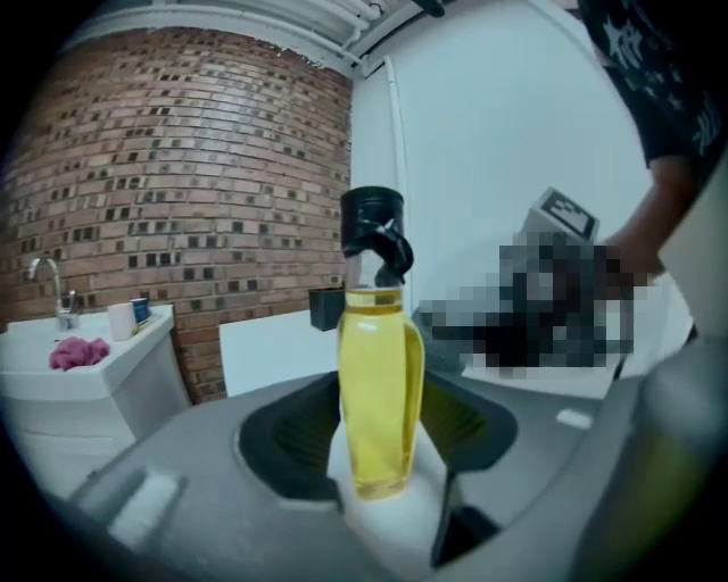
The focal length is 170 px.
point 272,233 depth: 66.4 centimetres
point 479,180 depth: 45.8 centimetres
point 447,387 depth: 7.1 centimetres
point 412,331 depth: 8.3 centimetres
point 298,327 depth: 49.8 centimetres
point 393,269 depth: 8.3 centimetres
